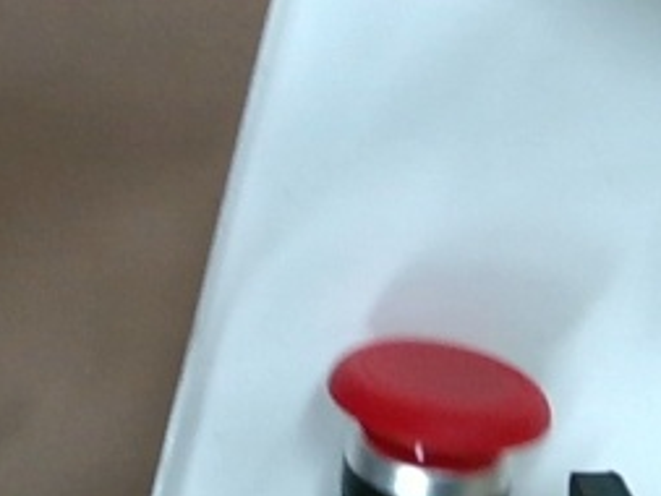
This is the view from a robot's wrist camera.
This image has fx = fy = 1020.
**Question:** Locate a button with one point.
**Answer:** x=437, y=405

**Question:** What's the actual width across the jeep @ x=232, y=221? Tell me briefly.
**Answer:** I don't see any jeep in this image.

